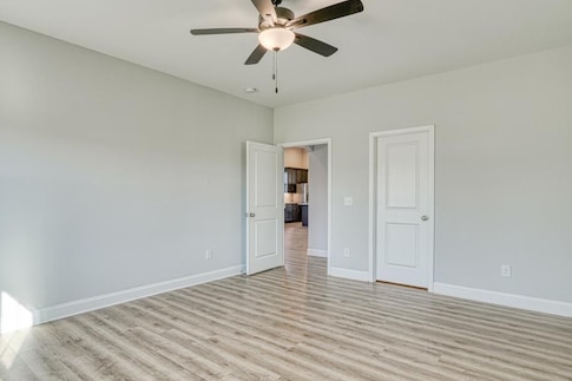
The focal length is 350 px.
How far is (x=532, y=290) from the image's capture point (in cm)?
392

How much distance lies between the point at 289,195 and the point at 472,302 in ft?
31.7

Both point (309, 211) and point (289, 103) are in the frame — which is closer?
point (289, 103)

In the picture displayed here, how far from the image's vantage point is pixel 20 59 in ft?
9.90

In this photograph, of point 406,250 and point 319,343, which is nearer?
point 319,343

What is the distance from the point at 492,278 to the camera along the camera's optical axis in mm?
4133

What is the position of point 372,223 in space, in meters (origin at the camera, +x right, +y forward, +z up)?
(1.18, 4.98, -0.47)

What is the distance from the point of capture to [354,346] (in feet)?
9.42

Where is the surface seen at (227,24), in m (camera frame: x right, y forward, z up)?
(-0.53, 3.09, 1.47)

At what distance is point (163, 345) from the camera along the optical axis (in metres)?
2.76

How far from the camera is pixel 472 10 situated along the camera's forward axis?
300 cm

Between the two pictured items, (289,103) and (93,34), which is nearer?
(93,34)

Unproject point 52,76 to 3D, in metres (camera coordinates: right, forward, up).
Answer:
(-2.28, 3.23, 1.11)

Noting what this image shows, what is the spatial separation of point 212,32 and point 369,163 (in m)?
3.12

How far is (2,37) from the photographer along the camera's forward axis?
291 cm

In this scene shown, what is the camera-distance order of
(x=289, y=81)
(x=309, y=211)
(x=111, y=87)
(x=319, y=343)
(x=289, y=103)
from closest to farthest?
(x=319, y=343), (x=111, y=87), (x=289, y=81), (x=289, y=103), (x=309, y=211)

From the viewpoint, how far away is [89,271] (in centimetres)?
350

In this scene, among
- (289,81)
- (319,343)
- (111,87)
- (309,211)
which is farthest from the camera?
(309,211)

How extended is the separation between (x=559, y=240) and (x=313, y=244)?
164 inches

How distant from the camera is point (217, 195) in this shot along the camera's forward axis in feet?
16.5

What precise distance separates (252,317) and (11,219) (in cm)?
242

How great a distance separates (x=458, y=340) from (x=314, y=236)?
4.32 m

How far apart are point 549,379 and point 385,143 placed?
10.5 feet
